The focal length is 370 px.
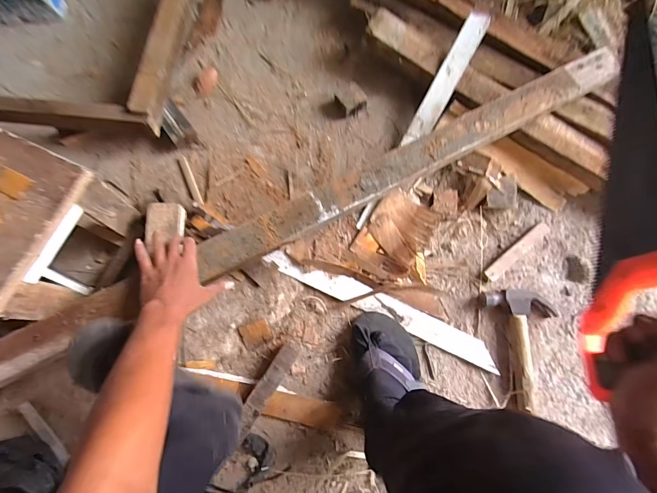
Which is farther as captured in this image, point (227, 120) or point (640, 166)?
point (227, 120)

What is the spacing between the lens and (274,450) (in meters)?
0.634

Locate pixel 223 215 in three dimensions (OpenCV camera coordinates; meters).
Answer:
(-0.207, -0.060, 0.702)

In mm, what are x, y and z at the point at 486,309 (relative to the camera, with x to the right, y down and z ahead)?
(293, 119, 722)

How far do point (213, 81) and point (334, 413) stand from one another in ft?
2.359

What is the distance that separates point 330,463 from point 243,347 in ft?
0.813

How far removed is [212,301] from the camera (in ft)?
2.148

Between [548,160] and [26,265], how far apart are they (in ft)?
2.994

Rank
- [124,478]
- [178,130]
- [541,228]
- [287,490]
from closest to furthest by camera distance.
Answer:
[124,478]
[287,490]
[178,130]
[541,228]

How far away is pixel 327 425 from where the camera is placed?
0.650 meters

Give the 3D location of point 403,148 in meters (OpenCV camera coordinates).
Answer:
(0.127, -0.169, 0.648)

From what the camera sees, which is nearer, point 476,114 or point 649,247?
point 649,247

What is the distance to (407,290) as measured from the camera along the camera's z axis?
71.3 cm

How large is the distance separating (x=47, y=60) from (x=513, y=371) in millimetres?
1163

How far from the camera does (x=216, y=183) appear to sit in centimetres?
71.9

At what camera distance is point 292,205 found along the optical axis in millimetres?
606

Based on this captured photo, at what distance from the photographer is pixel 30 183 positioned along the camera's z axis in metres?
0.474

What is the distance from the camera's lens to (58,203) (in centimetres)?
47.4

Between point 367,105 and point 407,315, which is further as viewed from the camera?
point 367,105

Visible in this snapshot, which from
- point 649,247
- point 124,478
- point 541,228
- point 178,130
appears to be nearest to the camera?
point 124,478

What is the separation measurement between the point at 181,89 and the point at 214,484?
773 mm

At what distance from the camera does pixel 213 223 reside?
2.261 ft

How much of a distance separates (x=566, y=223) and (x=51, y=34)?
1.208 meters
